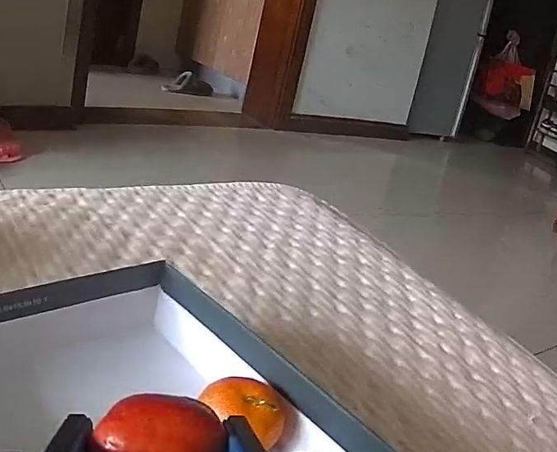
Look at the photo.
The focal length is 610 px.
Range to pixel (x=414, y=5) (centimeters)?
Roughly 295.6cm.
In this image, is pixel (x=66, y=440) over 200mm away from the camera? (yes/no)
No.
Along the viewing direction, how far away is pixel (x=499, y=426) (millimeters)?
Roughly 344mm.
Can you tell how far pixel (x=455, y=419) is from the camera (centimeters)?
Roughly 33.8cm.
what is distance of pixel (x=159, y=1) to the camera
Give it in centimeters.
Roughly 341.4cm.
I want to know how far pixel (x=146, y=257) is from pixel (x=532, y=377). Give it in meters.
Roughly 0.290m.
